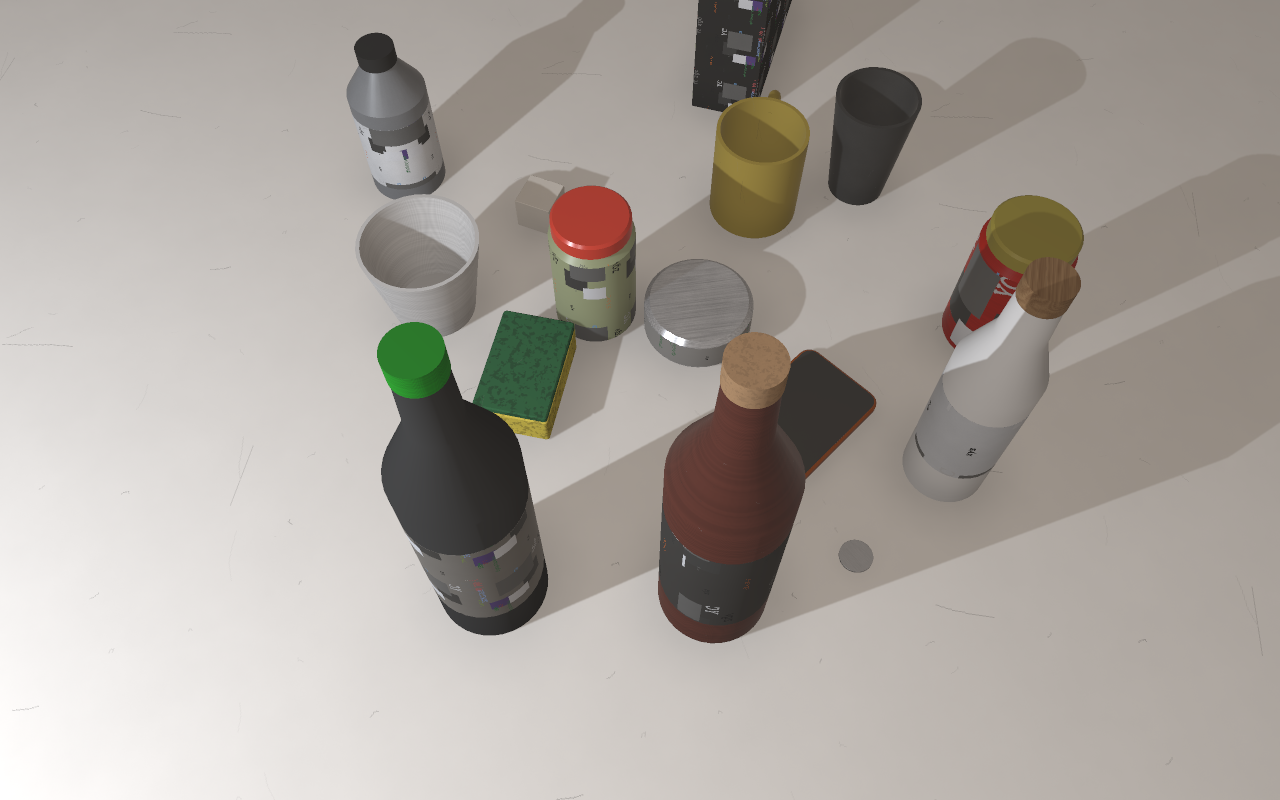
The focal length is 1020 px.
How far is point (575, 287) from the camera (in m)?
0.746
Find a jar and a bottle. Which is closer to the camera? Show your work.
Jar: pixel (1008, 258), depth ≈ 69.9 cm
Bottle: pixel (394, 120), depth ≈ 80.2 cm
Comparison: 69.9 < 80.2
Closer to the camera: jar
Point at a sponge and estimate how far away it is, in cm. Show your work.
Position in the image: (527, 372)
Opposite edges: (486, 361), (565, 384)
Size in pixels = √((565 − 486)² + (384 − 361)²) = 82 px
Physical size ≈ 6.2 cm
Depth = focal length × physical size ÷ size in pixels = 1020 × 6.2 ÷ 82 = 77.1 cm
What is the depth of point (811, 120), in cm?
93.2
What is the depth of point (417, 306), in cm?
75.8
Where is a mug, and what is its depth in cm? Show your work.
Position in the image: (752, 185)
Opposite edges: (753, 237), (766, 97)
Size in pixels = √((766 − 753)² + (237 − 97)²) = 141 px
Physical size ≈ 11.2 cm
Depth = focal length × physical size ÷ size in pixels = 1020 × 11.2 ÷ 141 = 81.0 cm
